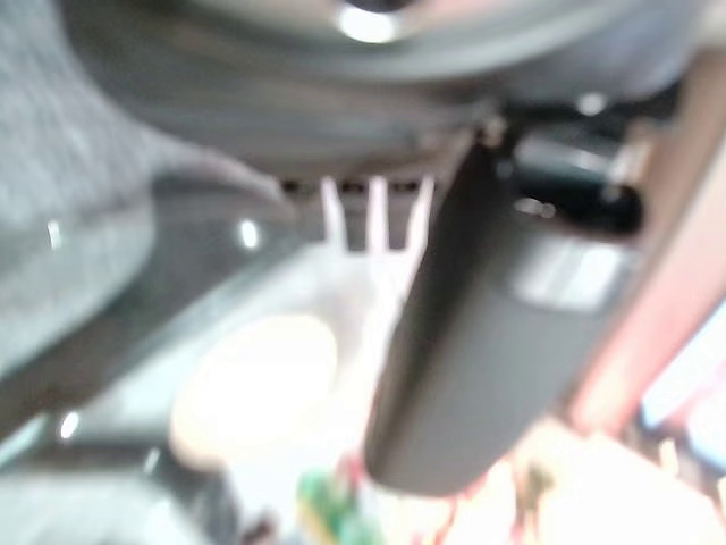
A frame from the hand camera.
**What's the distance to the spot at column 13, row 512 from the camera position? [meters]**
0.291 meters

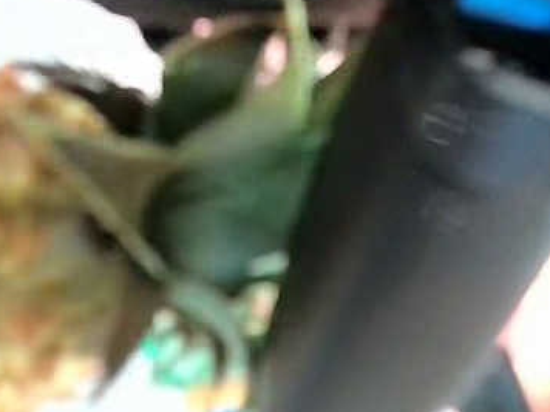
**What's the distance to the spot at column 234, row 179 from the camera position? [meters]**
0.087 meters

